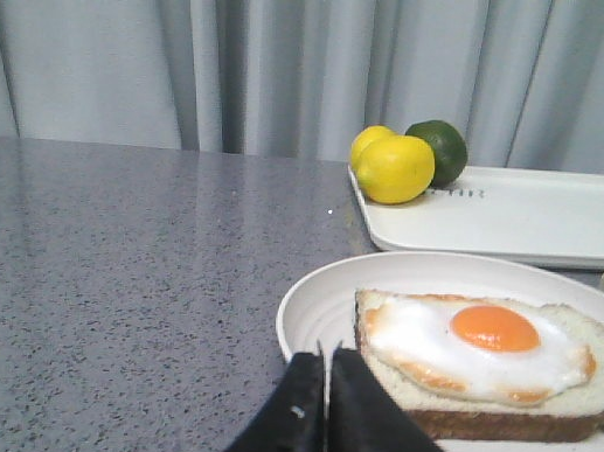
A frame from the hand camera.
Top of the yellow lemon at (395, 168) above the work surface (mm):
57
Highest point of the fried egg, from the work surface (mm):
29
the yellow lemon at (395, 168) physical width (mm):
75
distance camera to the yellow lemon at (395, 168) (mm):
511
